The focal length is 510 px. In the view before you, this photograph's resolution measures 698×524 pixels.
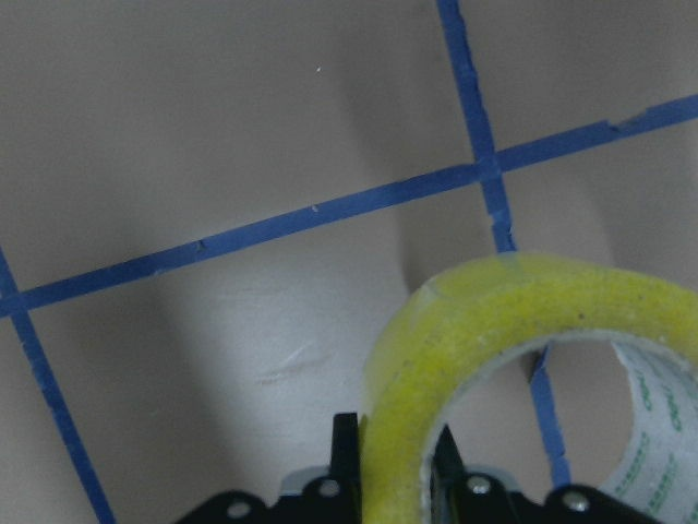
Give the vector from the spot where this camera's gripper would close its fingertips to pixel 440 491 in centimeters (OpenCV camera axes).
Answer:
(1.1, 0.0, -3.1)

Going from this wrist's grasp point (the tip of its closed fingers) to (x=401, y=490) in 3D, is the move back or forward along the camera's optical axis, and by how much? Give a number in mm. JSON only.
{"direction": "back", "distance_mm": 33}

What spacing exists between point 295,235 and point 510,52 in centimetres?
12.2

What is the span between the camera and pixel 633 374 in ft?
0.680

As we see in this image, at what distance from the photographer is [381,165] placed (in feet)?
0.739

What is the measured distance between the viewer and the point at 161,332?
0.812 ft

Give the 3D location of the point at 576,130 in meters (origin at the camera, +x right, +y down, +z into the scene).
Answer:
(0.097, -0.057, 0.217)

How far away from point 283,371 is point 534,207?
140 mm

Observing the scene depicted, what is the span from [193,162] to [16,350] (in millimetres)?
134

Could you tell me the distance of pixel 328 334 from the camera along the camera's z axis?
0.242 metres

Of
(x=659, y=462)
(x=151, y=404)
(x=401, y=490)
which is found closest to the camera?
(x=401, y=490)

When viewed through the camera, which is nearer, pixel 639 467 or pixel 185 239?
pixel 639 467

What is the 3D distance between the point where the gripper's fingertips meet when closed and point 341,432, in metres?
0.029

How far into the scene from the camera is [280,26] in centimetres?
21.7

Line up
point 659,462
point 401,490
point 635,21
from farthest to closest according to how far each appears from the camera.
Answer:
point 635,21 > point 659,462 > point 401,490

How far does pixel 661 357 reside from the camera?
0.431ft

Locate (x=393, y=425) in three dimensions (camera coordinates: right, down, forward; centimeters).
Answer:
(1.1, 4.0, 12.6)

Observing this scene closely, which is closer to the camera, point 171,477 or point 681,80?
point 681,80

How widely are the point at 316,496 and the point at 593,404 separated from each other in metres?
0.180

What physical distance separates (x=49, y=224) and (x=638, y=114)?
0.271 meters

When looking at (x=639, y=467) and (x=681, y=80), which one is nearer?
(x=639, y=467)

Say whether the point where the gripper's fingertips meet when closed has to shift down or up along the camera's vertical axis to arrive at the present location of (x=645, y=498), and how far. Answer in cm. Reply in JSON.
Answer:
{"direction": "down", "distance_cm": 2.6}

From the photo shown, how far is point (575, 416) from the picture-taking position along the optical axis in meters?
0.242

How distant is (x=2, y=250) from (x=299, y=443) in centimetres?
17.3

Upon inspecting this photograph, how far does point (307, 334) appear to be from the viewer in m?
0.243

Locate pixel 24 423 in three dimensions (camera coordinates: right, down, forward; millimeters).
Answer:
(-169, 83, 262)

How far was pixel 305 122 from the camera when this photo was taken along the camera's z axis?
0.224m
